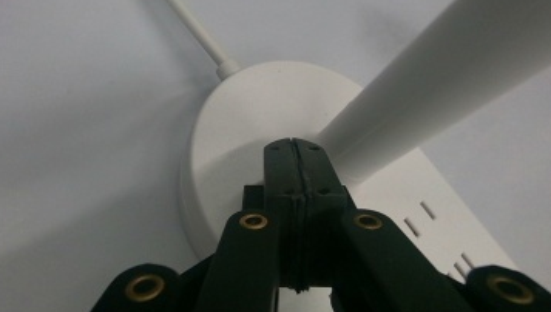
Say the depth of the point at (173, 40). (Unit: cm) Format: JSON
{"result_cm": 15.9}
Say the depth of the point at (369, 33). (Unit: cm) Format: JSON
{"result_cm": 22.5}
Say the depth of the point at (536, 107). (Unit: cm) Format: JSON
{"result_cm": 26.7}
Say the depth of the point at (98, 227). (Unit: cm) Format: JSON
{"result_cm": 11.3}
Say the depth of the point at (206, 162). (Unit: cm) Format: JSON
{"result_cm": 10.8}
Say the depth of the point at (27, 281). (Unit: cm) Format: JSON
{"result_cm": 10.0}
